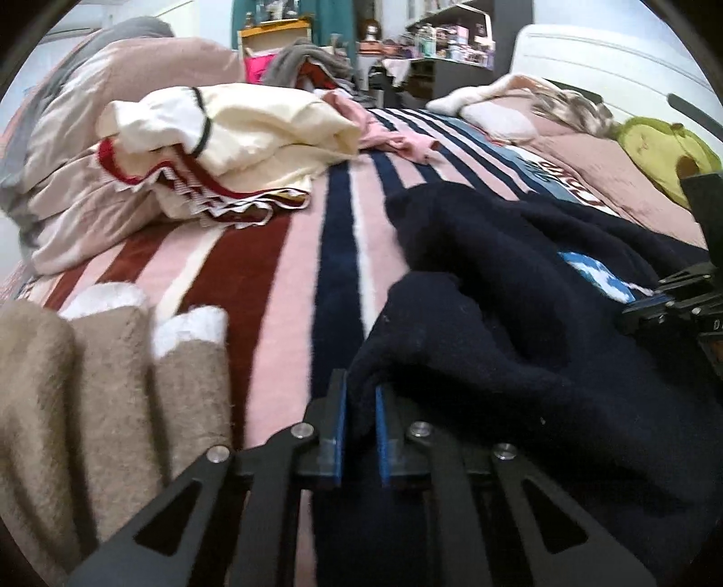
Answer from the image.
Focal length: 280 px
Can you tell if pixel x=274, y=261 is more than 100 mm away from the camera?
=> Yes
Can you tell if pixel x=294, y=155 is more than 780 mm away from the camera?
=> No
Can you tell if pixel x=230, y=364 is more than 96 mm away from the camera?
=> Yes
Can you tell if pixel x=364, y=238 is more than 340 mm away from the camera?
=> No
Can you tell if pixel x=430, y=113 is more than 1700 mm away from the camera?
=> No
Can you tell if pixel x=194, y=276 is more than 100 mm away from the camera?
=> Yes
